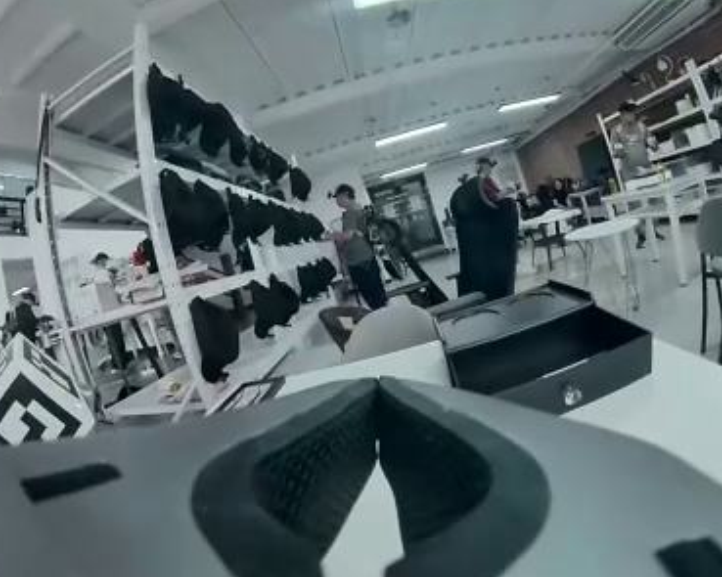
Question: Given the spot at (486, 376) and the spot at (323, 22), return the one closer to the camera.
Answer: spot at (486, 376)

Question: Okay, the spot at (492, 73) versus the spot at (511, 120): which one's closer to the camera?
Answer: spot at (492, 73)

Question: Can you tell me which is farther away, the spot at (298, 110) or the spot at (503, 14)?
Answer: spot at (298, 110)

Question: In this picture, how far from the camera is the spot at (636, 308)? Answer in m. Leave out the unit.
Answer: 1.61

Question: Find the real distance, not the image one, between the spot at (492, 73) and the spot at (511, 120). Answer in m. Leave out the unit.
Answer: 1.05

